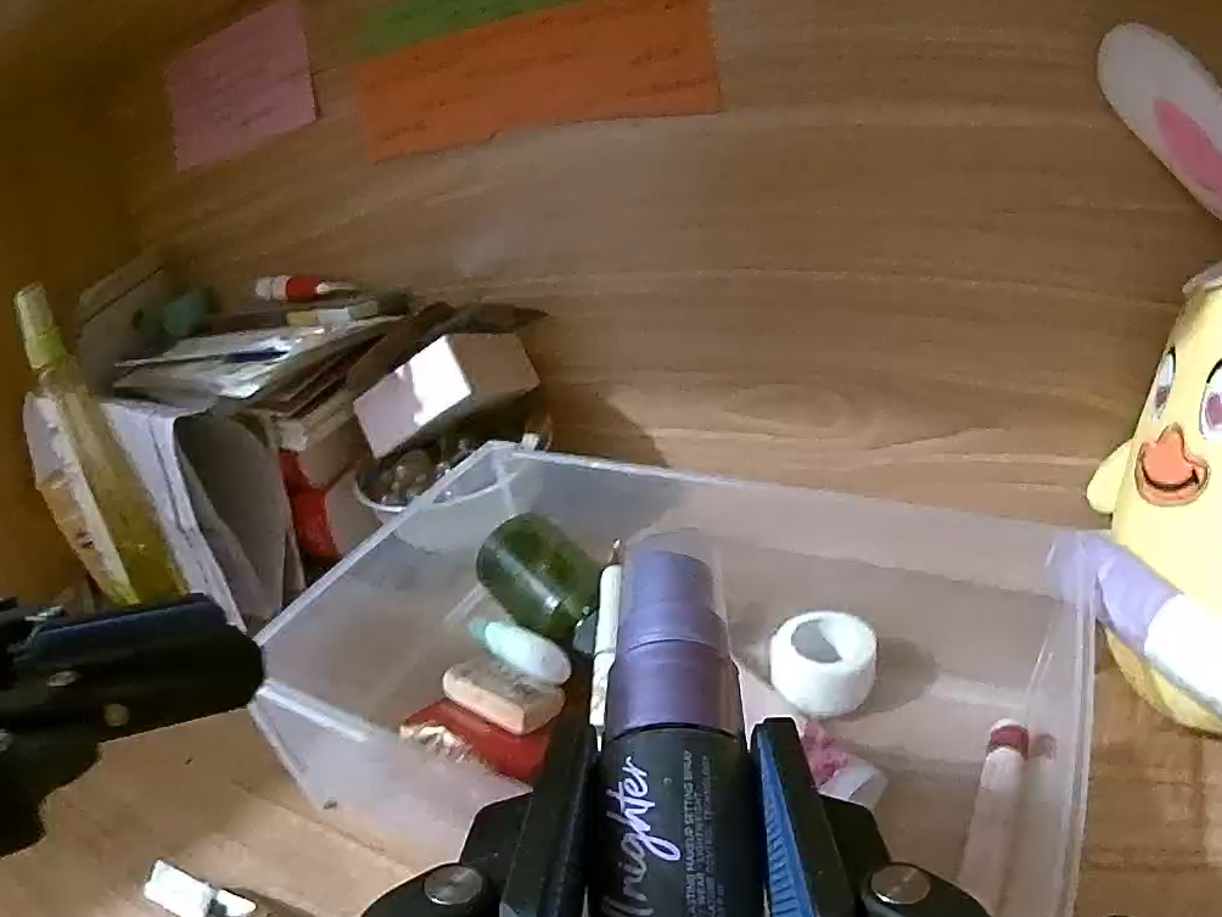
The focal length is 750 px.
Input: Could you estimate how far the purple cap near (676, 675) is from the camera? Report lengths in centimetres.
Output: About 11.9 cm.
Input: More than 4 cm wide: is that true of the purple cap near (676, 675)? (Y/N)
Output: N.
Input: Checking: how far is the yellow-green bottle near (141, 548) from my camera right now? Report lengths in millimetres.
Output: About 366 mm.
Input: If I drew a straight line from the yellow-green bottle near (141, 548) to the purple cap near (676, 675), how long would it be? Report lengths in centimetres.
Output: About 39.8 cm.
